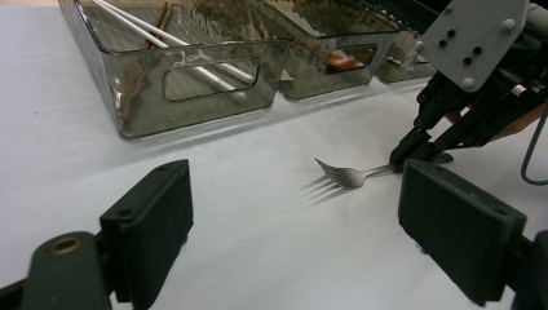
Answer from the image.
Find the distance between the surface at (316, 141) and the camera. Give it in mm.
280 mm.
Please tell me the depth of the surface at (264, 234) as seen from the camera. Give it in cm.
19.6 cm.
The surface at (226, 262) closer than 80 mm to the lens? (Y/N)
N.
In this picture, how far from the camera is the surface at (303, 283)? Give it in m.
0.179 m.
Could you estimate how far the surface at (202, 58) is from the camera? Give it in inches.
8.1 in.
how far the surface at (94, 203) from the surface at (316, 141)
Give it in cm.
19.2 cm.
